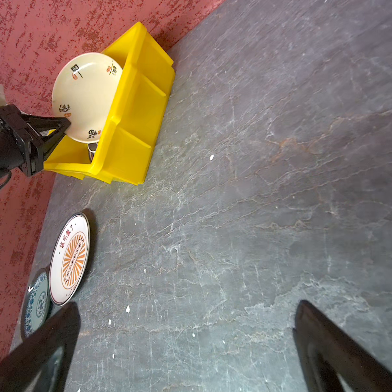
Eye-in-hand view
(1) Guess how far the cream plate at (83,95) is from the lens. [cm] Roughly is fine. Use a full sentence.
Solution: The distance between the lens and the cream plate at (83,95) is 41 centimetres.
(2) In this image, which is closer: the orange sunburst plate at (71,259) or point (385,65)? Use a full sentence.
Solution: Of point (385,65) and the orange sunburst plate at (71,259), the one nearer the lens is point (385,65).
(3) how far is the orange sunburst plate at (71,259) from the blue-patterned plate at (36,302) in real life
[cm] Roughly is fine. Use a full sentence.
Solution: A straight line from the blue-patterned plate at (36,302) to the orange sunburst plate at (71,259) would be 18 centimetres long.
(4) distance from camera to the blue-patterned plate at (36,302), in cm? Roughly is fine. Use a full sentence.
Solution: Measured from the camera, the blue-patterned plate at (36,302) is 53 centimetres away.
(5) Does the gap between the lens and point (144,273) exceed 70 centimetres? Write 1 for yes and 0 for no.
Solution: 0
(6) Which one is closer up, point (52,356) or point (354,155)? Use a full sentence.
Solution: When point (52,356) and point (354,155) are compared by distance to the camera, the closer is point (52,356).
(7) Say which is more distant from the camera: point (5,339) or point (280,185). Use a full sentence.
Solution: Of point (5,339) and point (280,185), the one with the larger depth is point (5,339).
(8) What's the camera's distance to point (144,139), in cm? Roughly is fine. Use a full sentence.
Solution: From the lens, point (144,139) is about 37 centimetres away.
